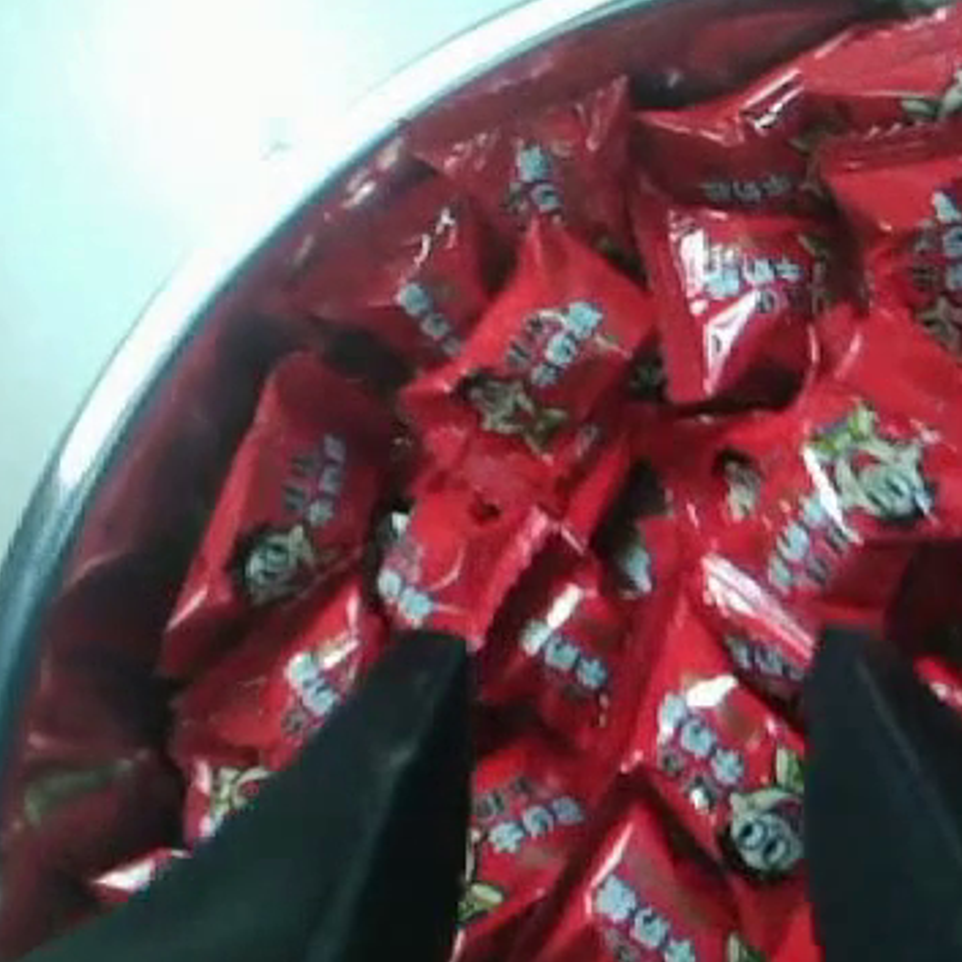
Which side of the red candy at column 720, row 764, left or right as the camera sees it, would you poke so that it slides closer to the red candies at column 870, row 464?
Left.

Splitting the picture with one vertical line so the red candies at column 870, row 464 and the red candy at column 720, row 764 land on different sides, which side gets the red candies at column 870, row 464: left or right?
Right.

